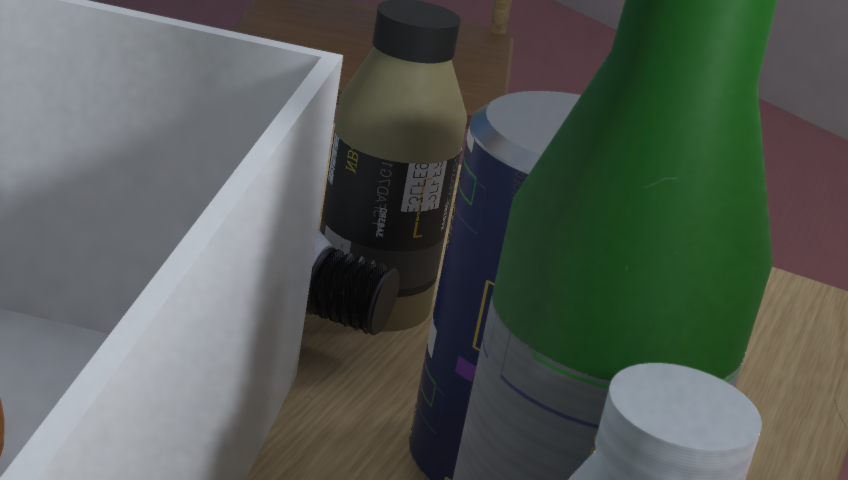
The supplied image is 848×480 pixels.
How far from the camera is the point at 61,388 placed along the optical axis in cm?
46.5

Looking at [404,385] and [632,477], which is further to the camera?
[404,385]

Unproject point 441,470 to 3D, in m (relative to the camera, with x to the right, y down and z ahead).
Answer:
(0.005, 0.072, 0.445)

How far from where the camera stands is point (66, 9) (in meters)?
0.450

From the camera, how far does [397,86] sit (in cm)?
50.0

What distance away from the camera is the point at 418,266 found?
0.529m

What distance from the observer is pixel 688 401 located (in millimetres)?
277

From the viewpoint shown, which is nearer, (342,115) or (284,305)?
(284,305)

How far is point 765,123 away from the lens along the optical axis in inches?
142.33

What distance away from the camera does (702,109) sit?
29.1 cm

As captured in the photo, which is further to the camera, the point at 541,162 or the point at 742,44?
the point at 541,162

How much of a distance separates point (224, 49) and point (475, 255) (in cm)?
10.6

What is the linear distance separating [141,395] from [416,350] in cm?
24.3

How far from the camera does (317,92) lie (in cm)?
41.6

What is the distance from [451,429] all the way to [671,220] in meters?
0.162

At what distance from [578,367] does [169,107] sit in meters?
0.203

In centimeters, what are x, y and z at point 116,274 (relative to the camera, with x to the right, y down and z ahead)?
(-10.5, 1.2, 48.8)
